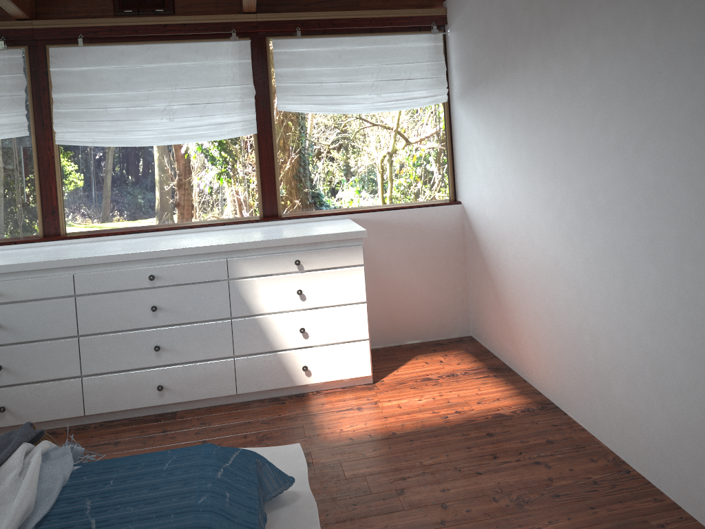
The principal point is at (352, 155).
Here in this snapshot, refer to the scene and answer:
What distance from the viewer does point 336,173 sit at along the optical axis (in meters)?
4.07

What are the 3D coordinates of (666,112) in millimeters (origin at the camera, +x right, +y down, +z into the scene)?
(1083, -148, 2074)

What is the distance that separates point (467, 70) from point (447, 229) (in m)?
1.08

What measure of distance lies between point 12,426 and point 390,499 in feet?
6.71

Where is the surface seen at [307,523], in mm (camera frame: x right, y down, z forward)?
(-163, 1334, 2176)

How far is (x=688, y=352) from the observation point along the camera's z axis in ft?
6.72

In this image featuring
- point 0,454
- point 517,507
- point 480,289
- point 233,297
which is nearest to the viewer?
point 0,454

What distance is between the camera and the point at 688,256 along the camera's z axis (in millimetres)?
2015

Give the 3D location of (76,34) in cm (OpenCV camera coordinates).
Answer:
(-170, -75, 371)

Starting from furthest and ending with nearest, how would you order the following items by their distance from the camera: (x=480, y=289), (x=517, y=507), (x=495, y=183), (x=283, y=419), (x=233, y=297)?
(x=480, y=289) > (x=495, y=183) > (x=233, y=297) > (x=283, y=419) > (x=517, y=507)

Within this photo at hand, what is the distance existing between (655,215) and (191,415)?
2.48 m

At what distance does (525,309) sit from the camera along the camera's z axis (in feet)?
10.7

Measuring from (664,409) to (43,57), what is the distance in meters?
3.75

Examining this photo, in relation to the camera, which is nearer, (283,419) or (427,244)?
(283,419)

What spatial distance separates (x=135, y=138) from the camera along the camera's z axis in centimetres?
374

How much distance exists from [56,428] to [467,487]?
2133 mm

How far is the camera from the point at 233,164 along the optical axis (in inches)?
155

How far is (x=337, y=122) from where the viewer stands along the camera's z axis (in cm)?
407

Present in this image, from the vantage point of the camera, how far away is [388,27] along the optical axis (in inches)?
161

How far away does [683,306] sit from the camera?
6.75ft

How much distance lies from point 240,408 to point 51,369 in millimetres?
991

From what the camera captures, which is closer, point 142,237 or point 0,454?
point 0,454

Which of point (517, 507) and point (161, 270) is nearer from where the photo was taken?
point (517, 507)
